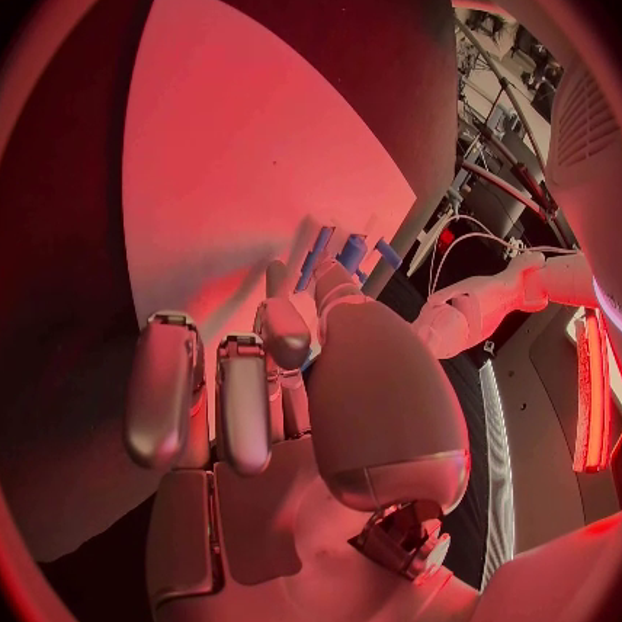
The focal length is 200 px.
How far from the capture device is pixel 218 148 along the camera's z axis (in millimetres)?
63

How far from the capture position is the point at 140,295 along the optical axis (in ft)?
0.234

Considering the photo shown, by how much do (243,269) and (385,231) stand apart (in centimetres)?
23.9

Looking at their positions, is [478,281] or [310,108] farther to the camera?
[478,281]

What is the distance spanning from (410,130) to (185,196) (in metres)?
0.209

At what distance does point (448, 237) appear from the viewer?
4.895 feet

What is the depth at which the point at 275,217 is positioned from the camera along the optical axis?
0.112 metres

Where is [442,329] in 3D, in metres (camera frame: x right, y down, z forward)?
(0.246, 0.025, 0.317)

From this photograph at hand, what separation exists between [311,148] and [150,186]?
0.268 feet

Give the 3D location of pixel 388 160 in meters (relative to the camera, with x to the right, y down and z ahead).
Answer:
(0.075, -0.118, 0.162)

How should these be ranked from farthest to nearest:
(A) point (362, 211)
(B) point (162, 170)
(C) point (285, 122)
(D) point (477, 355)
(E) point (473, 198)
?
1. (D) point (477, 355)
2. (E) point (473, 198)
3. (A) point (362, 211)
4. (C) point (285, 122)
5. (B) point (162, 170)

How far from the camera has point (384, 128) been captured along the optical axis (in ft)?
0.419

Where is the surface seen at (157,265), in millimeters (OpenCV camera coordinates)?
(-69, -17, 71)

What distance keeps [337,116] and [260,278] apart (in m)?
0.099

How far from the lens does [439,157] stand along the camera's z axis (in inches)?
10.72

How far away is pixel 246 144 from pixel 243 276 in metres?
0.068

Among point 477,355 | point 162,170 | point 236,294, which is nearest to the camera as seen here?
point 162,170

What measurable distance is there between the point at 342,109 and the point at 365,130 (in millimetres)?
32

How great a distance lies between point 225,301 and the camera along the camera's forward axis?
124 millimetres

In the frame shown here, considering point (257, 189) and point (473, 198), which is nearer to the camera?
point (257, 189)

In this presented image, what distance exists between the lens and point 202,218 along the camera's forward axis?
0.254 feet

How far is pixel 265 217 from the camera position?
106 mm
